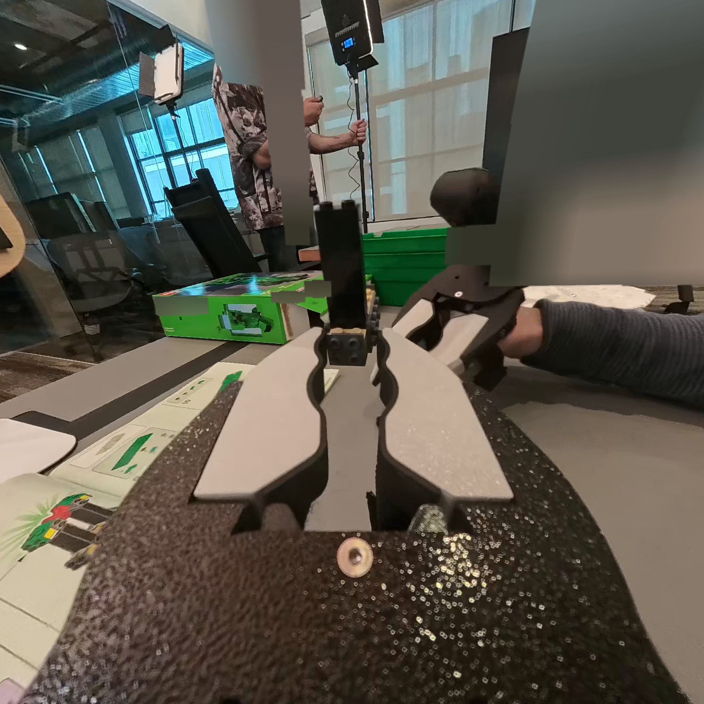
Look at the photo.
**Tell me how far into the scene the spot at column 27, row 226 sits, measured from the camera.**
2.536 meters.

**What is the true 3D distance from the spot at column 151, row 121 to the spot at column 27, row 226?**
2.619 meters.

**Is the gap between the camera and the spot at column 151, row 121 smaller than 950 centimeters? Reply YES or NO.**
YES.

